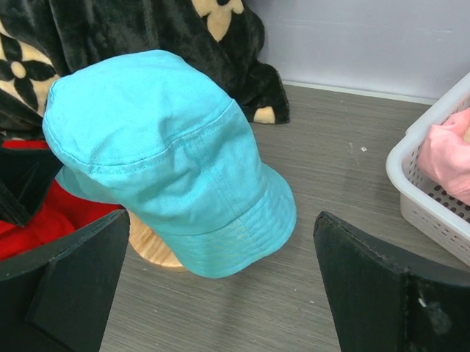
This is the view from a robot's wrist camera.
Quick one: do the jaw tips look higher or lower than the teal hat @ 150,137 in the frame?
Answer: lower
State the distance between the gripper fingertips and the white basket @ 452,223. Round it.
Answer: 23 cm
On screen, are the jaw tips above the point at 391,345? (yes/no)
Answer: yes
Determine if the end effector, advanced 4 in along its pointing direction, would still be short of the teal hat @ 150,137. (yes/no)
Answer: no
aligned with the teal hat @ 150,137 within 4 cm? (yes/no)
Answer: no
